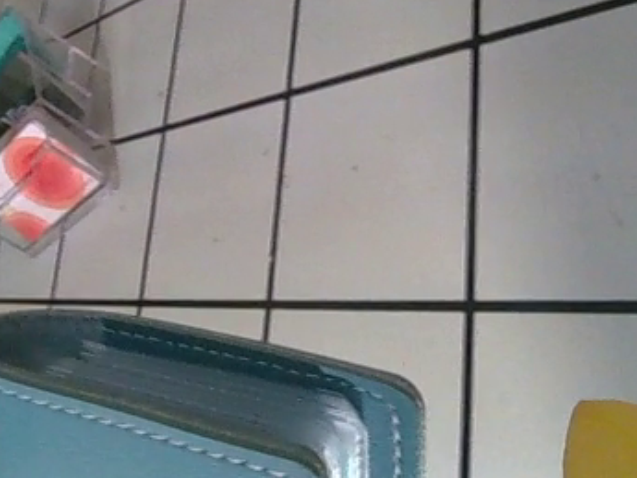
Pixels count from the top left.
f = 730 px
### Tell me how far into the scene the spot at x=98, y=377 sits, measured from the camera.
The spot at x=98, y=377 lies at roughly 4.8 inches from the camera.

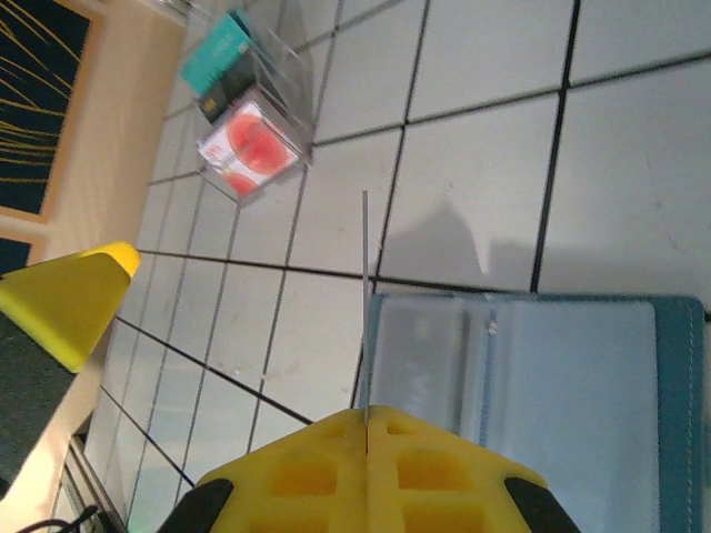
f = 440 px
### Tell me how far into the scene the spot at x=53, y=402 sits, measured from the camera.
The spot at x=53, y=402 lies at roughly 5.1 inches from the camera.

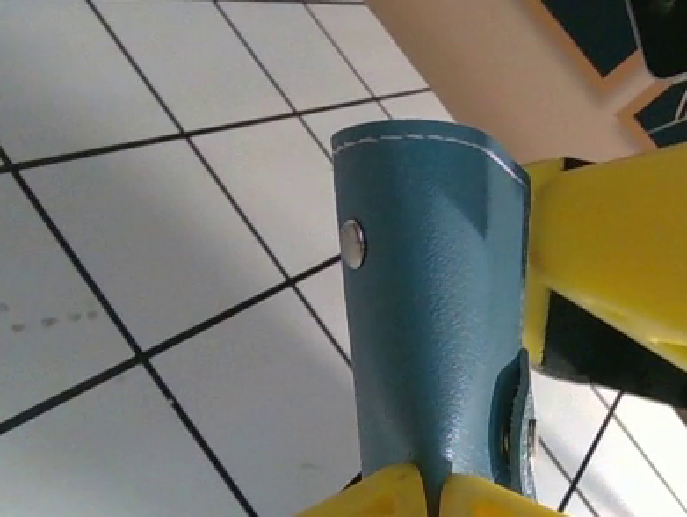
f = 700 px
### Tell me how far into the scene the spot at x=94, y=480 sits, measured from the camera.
The spot at x=94, y=480 lies at roughly 10.2 inches from the camera.

